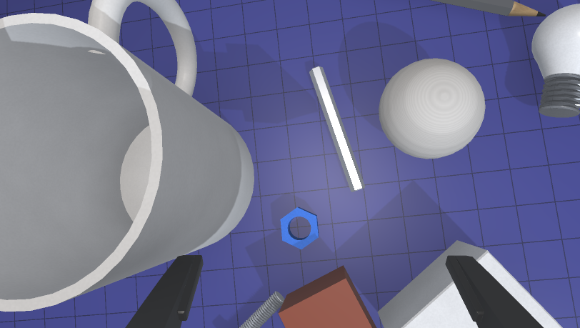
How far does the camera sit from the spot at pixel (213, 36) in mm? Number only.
220

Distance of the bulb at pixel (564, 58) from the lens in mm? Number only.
172

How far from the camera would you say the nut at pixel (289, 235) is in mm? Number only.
194

